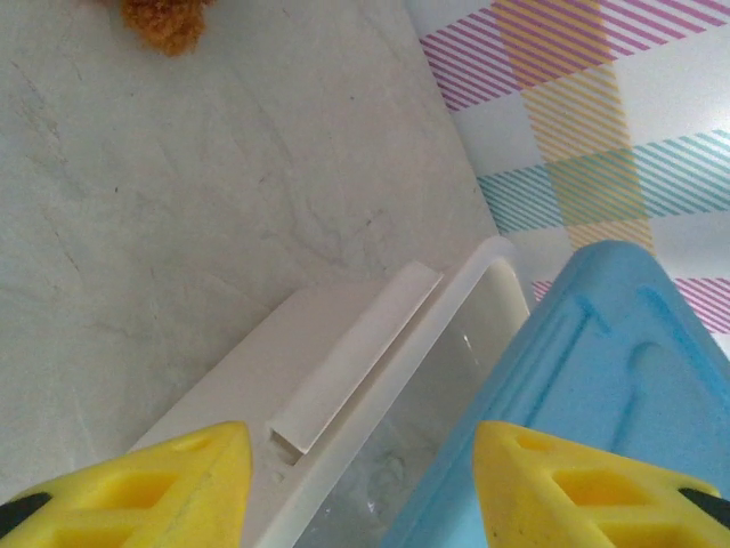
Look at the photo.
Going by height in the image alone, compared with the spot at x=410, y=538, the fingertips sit higher.
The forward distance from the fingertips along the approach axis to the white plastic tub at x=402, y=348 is 3 inches.
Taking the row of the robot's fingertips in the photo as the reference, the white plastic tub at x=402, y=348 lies above it.
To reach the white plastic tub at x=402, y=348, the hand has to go right.
